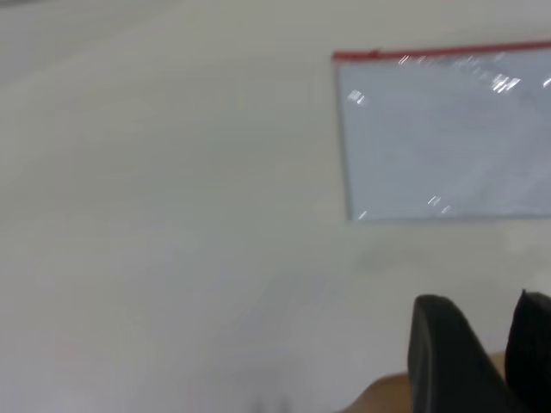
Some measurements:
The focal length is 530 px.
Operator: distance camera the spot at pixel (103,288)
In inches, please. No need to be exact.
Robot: 23 inches
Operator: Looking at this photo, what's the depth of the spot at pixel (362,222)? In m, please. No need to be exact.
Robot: 0.61 meters
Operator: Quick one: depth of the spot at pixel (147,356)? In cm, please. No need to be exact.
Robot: 56 centimeters
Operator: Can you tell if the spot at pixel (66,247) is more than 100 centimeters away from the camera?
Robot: No
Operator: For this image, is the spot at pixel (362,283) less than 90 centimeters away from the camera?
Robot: Yes
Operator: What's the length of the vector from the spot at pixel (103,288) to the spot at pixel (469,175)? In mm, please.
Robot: 441 millimeters
